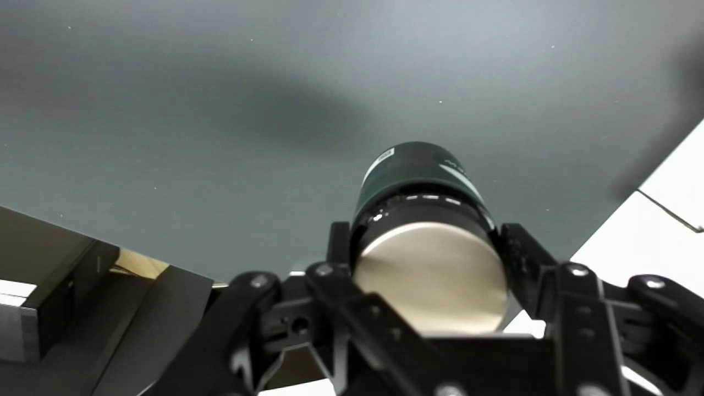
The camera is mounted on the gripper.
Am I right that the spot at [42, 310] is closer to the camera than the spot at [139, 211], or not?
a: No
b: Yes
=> a
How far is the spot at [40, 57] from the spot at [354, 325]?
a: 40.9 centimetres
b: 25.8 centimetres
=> a
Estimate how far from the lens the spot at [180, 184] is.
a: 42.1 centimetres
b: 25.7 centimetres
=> a
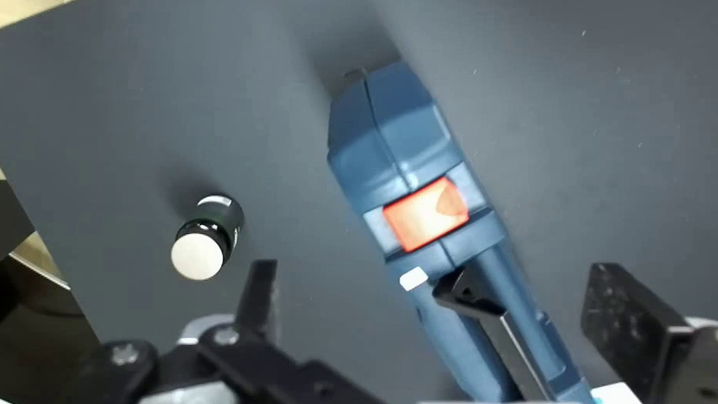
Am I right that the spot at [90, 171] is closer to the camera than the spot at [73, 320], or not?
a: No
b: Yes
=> b
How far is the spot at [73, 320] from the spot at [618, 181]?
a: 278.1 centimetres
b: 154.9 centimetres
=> b
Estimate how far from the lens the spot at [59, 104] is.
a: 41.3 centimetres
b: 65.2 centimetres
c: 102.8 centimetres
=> b
